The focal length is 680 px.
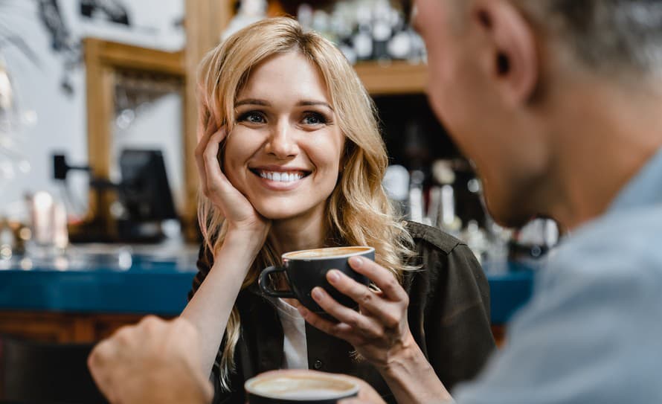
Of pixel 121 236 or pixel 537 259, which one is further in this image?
pixel 121 236

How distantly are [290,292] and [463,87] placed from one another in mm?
485

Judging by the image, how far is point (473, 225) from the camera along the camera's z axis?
266cm

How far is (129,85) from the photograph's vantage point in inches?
173

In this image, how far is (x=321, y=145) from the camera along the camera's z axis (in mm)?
1278

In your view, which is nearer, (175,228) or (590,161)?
(590,161)

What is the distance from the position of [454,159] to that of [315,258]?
2.69 meters

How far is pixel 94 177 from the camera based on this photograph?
409cm

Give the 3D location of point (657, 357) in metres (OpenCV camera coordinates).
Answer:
(0.20, 0.09, 0.41)

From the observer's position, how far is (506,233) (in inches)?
101

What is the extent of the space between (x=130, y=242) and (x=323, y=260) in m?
3.04

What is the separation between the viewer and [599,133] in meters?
0.51

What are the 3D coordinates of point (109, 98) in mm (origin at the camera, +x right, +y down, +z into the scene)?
(-1389, -649, 4270)

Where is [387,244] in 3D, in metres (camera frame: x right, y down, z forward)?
(0.11, 0.08, 1.29)

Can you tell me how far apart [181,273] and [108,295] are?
0.28 metres

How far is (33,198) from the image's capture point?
300cm

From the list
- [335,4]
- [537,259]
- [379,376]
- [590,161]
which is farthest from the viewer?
[335,4]

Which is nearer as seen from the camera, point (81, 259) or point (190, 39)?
point (81, 259)

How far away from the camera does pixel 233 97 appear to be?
1270 mm

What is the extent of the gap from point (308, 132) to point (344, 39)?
235 cm

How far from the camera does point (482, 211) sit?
9.68 feet

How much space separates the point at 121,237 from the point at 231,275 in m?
2.85

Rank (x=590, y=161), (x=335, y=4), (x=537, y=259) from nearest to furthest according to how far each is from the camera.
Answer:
(x=590, y=161) → (x=537, y=259) → (x=335, y=4)
